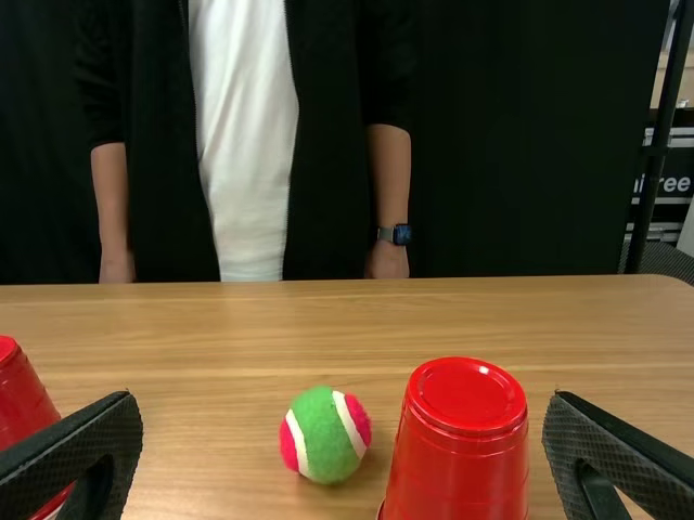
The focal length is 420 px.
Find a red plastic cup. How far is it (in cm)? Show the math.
Position in the image: (461, 466)
Edges: (396, 438), (526, 438)
Size in pixels = 526 - 396 = 130 px
Real size ≈ 6.4 cm
Distance = focal length · real size / size in pixels = 420 · 6.4 / 130 = 20.7 cm
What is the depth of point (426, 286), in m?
0.613
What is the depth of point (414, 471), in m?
0.212
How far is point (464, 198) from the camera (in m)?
0.832
